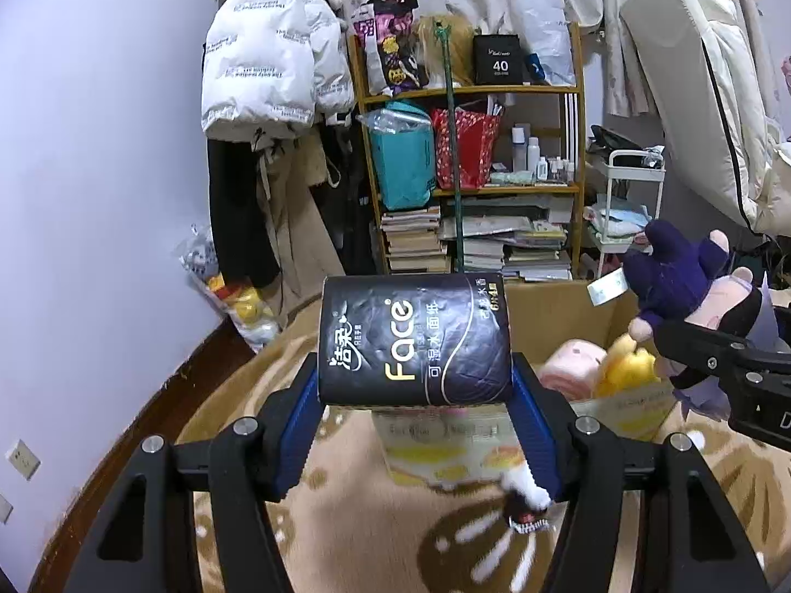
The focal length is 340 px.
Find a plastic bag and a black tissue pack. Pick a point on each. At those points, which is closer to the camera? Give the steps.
Plastic bag: pixel (544, 26), depth ~ 77.3 cm
Black tissue pack: pixel (400, 340), depth ~ 10.7 cm
Comparison: 10.7 < 77.3
Answer: black tissue pack
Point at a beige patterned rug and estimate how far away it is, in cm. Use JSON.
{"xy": [376, 551], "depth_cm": 20.2}
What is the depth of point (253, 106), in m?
0.595
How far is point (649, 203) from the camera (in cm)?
103.3
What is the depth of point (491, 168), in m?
1.141
